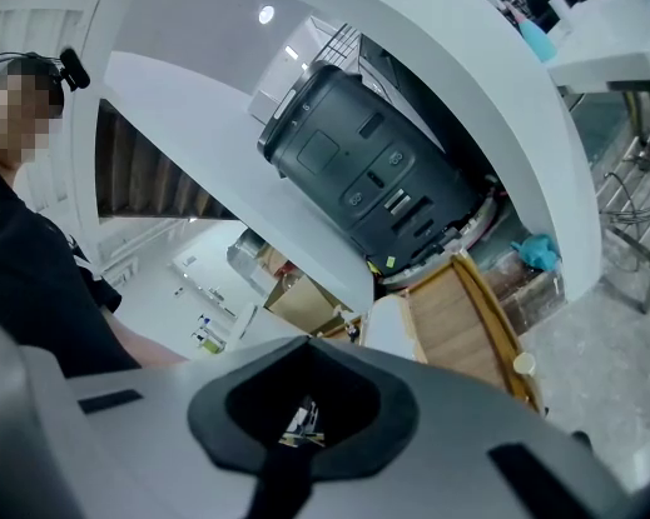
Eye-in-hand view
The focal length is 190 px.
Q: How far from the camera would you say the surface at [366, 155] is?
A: about 66.8 cm
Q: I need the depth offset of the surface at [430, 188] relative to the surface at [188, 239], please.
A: about -202.2 cm
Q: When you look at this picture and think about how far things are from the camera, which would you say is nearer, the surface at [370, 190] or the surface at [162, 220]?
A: the surface at [370, 190]
